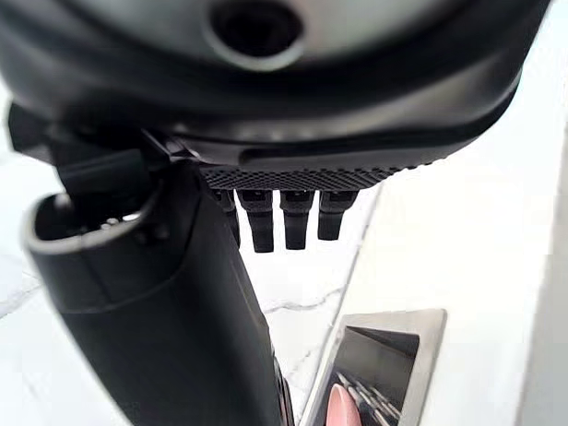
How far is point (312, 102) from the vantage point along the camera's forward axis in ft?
0.17

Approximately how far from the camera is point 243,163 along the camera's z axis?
0.06 metres

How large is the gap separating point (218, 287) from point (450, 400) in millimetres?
228

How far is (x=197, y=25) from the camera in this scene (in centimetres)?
4.0

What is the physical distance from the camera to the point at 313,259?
2.113ft

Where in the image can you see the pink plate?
(342, 408)

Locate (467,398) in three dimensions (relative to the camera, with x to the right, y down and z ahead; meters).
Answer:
(0.124, 0.125, 0.183)

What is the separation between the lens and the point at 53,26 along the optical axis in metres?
0.04

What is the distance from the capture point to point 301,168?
69 mm

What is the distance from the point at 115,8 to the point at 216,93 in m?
0.02

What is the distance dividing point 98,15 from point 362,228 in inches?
25.75

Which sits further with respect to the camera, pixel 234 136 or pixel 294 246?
pixel 294 246

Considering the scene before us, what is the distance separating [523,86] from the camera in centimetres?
24.3

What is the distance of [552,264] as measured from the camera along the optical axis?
0.15 metres

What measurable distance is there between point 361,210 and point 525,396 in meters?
0.54

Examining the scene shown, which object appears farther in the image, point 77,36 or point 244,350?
point 244,350

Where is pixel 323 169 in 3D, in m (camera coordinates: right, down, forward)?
(0.010, -0.011, 0.073)

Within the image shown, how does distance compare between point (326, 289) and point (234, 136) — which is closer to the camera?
point (234, 136)
